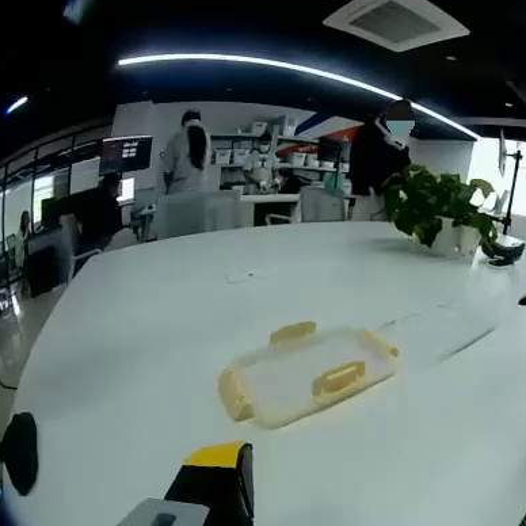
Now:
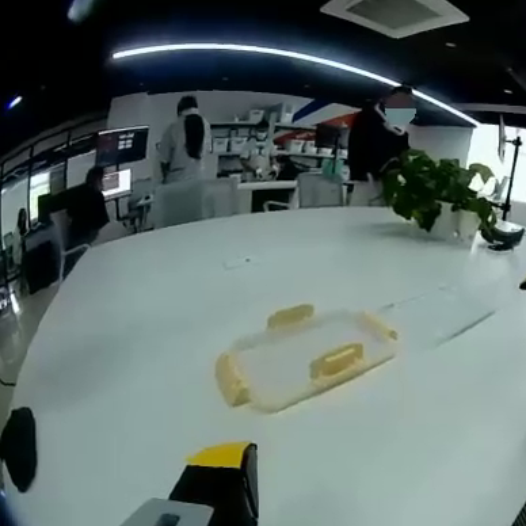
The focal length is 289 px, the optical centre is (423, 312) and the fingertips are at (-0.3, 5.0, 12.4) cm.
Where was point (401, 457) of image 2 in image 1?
[402, 473]
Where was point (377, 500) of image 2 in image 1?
[378, 514]
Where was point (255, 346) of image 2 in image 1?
[258, 361]
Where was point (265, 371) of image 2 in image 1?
[268, 387]
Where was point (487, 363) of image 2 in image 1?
[488, 380]
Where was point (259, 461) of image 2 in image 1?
[255, 463]
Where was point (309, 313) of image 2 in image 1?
[311, 330]
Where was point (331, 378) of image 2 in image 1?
[333, 395]
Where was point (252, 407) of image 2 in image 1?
[255, 422]
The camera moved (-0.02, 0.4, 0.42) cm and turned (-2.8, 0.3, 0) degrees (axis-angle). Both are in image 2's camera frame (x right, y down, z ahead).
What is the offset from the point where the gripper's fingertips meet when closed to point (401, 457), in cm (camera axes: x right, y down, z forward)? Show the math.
In image 1: (402, 473)
Lens distortion: too large to triangulate
Depth ≈ 20.4 cm
Right of the camera ≈ -1.7 cm
Down from the camera ≈ 11.3 cm
From the fingertips = (right, down, depth) - fingertips = (-1.7, 11.3, 20.4) - (-0.3, 5.0, 12.4) = (-1.4, 6.3, 8.0) cm
If I closed now, would that point be between the fingertips? no
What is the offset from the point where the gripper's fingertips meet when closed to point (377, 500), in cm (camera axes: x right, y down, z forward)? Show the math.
In image 1: (378, 514)
Lens distortion: too large to triangulate
Depth ≈ 16.6 cm
Right of the camera ≈ -3.2 cm
Down from the camera ≈ 13.0 cm
From the fingertips = (right, down, depth) - fingertips = (-3.2, 13.0, 16.6) - (-0.3, 5.0, 12.4) = (-2.9, 8.0, 4.2) cm
If I closed now, would that point be between the fingertips? no
